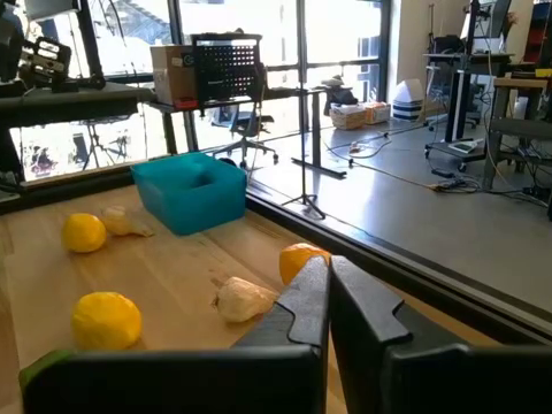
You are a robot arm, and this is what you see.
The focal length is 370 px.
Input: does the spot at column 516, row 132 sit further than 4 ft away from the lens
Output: yes
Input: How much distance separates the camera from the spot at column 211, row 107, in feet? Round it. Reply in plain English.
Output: From the lens, the spot at column 211, row 107 is about 8 ft away.
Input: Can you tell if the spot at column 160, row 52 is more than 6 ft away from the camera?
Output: yes
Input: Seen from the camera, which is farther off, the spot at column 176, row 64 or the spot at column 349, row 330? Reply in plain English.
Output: Depth comparison of the spot at column 176, row 64 and the spot at column 349, row 330: the farther is the spot at column 176, row 64.
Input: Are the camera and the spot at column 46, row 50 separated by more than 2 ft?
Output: no
